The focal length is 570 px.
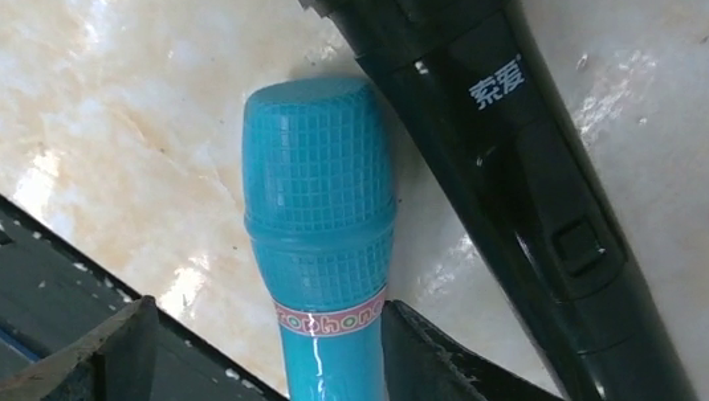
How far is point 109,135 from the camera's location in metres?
0.203

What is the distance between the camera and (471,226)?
0.518ft

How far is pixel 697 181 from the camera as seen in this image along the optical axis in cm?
17.5

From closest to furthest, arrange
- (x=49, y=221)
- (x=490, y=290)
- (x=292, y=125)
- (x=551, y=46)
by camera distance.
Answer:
(x=292, y=125), (x=551, y=46), (x=490, y=290), (x=49, y=221)

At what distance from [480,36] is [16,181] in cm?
18.8

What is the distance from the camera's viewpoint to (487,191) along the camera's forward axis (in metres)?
0.146

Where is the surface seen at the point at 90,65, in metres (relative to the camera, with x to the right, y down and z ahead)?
(-0.093, -0.048, 0.194)

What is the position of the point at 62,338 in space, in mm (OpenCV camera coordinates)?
(-132, 62, 242)

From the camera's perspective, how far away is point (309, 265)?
0.517 ft

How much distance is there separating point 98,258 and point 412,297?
0.419ft

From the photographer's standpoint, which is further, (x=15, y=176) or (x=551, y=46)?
(x=15, y=176)

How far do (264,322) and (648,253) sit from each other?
133mm

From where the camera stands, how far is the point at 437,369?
9.7 centimetres

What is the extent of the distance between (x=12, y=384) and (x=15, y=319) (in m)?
0.195

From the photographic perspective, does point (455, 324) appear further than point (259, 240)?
Yes

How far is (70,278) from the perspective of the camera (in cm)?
22.9

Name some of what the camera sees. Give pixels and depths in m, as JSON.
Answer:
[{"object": "light-blue microphone", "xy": [318, 200], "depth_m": 0.151}, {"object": "black microphone", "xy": [504, 174], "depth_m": 0.143}, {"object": "tabletop", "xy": [53, 41], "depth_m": 0.193}]

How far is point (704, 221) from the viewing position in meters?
0.179
